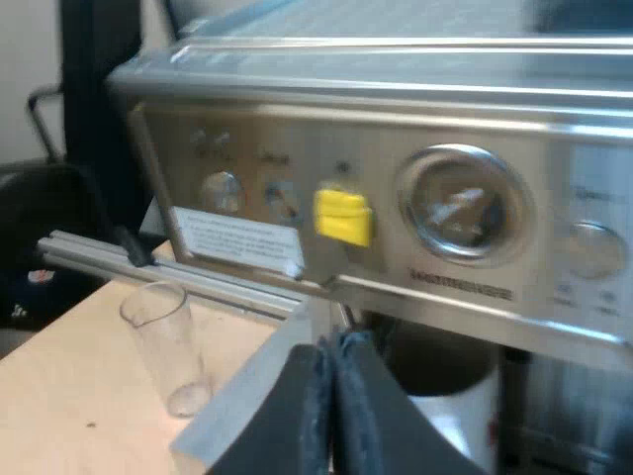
In this picture, how far from the camera is the spot at pixel (531,97)?
[A] 0.35 m [B] 0.18 m
B

is the spot at pixel (587,142) more distant from the lens than the spot at pixel (151,98)
[A] No [B] Yes
A

By what amount is the spot at pixel (496,361) deeper than the spot at pixel (322,169)?
[A] 0.06 m [B] 0.11 m [C] 0.03 m
B

So is the spot at pixel (497,274) further from the camera than 0.09 m, would you say?
[A] Yes [B] No
A

